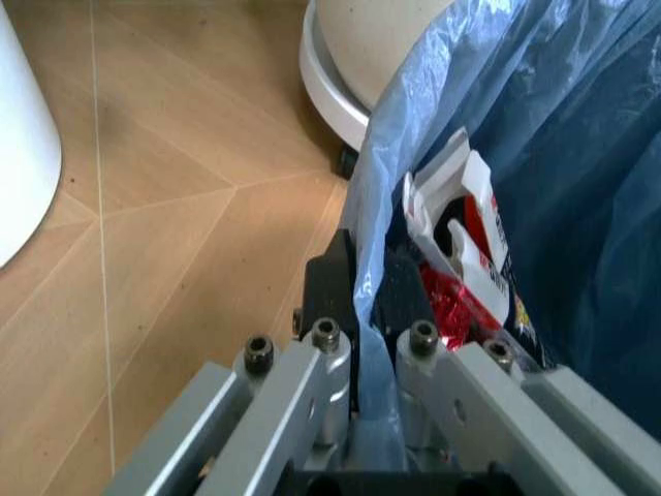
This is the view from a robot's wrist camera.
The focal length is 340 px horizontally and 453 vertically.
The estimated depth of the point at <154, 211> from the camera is 500 mm.
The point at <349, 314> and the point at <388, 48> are 407 mm apart.
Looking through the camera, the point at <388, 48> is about 438 mm away.
